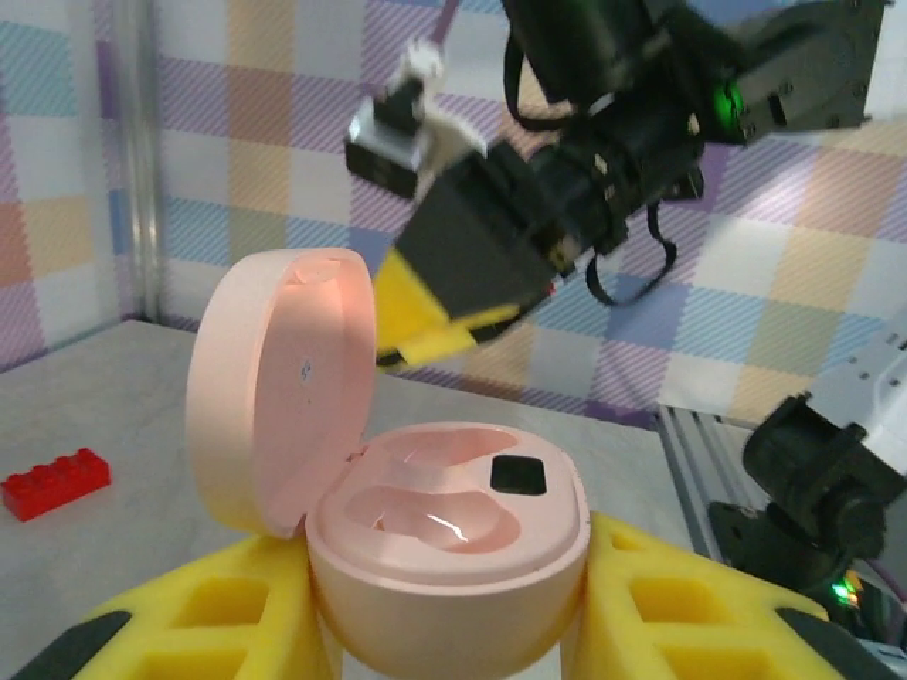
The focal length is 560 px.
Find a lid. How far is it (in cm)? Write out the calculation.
Pixel: (284, 390)
Opposite edges: (280, 250), (280, 537)
Span in pixels = 537 - 250 = 287 px
Real span ≈ 3.7 cm
Depth = focal length × real span / span in pixels = 560 × 3.7 / 287 = 7.2 cm
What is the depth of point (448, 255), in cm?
20.5
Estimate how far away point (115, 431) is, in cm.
51.6
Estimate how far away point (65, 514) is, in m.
0.411
